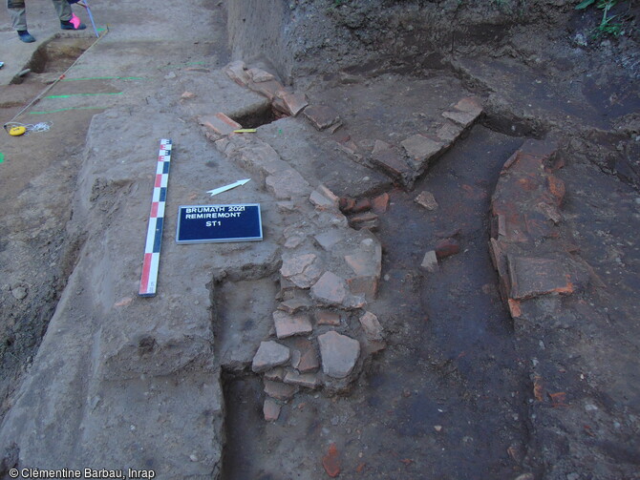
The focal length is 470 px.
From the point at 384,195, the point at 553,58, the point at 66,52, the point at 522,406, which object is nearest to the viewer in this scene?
the point at 522,406

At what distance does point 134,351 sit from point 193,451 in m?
0.57

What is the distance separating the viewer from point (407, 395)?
2.38m

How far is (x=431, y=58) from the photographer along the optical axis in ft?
13.8

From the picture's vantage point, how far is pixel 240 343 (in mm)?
2479

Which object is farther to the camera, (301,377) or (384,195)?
(384,195)

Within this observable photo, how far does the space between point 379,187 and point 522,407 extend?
1.73 m

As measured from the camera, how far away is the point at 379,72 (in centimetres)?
420

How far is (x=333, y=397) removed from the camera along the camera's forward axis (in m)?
2.38

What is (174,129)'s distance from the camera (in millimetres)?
3955

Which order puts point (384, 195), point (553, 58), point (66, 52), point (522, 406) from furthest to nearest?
point (66, 52) → point (553, 58) → point (384, 195) → point (522, 406)

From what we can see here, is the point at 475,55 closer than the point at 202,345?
No

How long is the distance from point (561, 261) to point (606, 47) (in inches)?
88.8

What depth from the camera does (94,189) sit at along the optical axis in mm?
3430

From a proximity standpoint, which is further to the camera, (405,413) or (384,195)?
(384,195)

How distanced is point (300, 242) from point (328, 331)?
0.62m

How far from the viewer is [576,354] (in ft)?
7.34

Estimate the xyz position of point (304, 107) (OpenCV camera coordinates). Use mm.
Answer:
(-134, -1130, 3979)

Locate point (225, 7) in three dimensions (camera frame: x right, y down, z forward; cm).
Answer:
(-159, -394, 790)

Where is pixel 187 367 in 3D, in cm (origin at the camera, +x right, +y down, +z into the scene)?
(-66, 64, 234)

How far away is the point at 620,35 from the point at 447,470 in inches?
140

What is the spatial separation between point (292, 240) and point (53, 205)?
2.28 metres

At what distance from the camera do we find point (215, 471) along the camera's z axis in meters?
2.05
